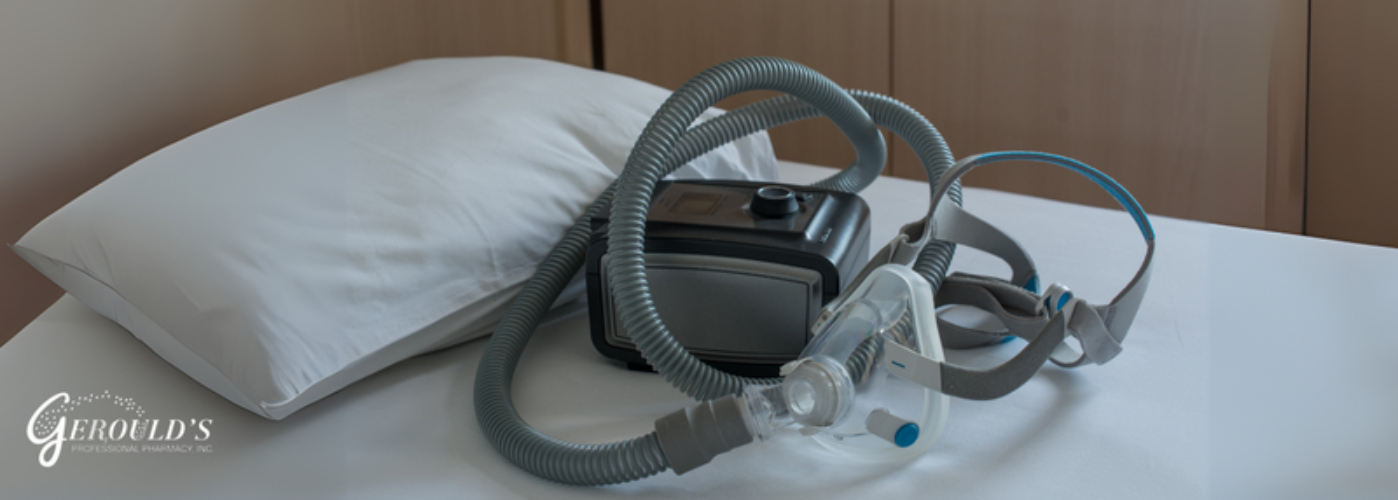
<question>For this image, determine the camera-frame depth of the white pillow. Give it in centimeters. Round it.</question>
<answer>76 cm</answer>
